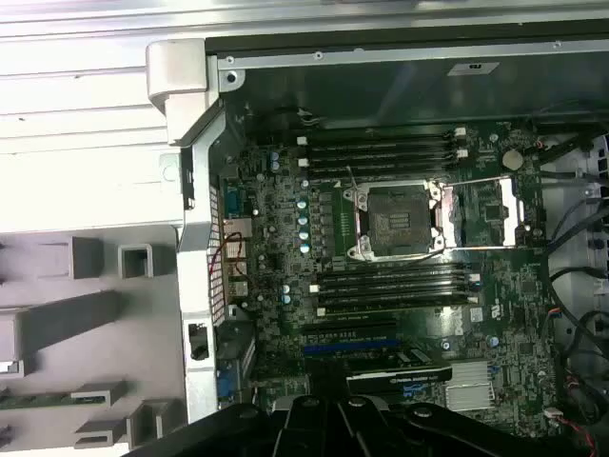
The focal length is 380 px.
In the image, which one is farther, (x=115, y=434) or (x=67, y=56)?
(x=67, y=56)

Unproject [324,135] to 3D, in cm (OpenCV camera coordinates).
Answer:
(2.0, -9.3, 36.1)

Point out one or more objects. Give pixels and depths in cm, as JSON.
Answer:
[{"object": "socket", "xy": [399, 221], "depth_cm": 35.9}]

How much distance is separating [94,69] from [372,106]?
28.4cm

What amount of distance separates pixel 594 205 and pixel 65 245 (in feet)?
1.732

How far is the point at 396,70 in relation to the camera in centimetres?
23.3

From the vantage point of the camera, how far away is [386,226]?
0.358 m

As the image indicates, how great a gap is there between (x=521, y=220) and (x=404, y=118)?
0.147 meters

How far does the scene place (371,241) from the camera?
0.356m

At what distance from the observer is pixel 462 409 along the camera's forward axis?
35.2 centimetres

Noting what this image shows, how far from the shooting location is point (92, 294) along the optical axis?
332 mm

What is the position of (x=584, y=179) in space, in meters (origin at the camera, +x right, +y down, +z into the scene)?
(0.286, -0.055, 0.379)

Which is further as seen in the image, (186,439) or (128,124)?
(128,124)

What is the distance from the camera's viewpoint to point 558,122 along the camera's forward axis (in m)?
0.380

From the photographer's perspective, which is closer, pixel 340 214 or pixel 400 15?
pixel 340 214

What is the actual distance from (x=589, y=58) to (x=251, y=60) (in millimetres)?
207

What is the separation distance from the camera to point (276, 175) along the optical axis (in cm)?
36.1

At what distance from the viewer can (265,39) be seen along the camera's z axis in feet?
0.690
